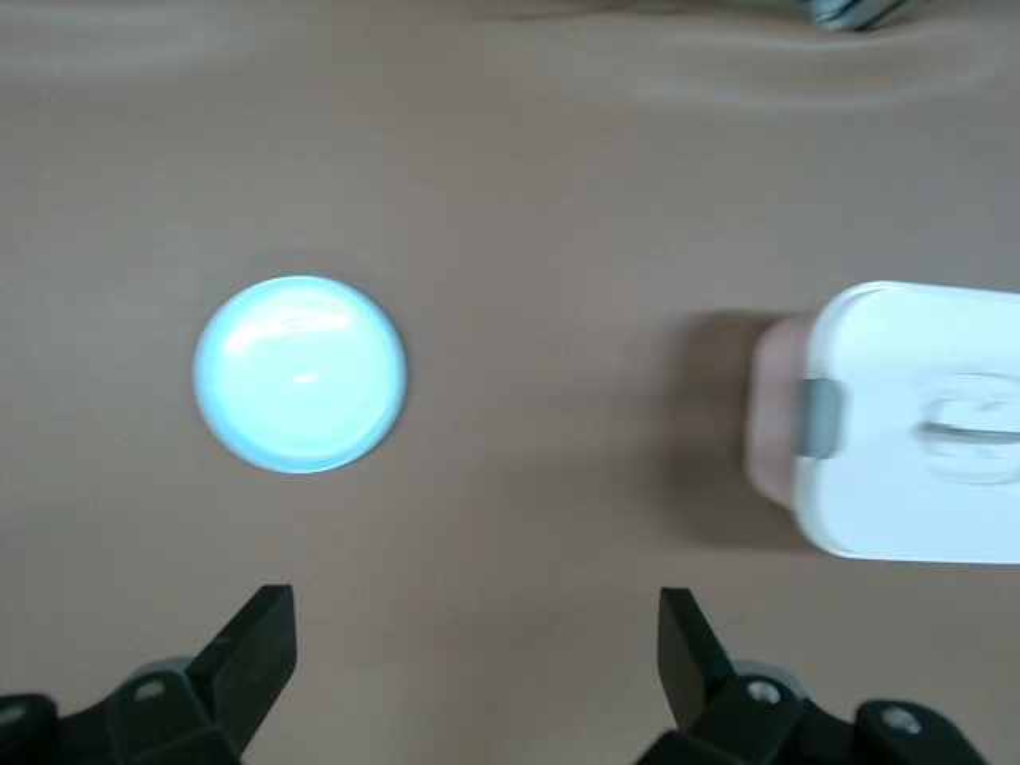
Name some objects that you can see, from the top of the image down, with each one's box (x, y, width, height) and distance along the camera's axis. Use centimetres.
1. light blue round lid: [193, 276, 213, 197]; 59.0 cm
2. white lidded container: [744, 282, 276, 281]; 51.7 cm

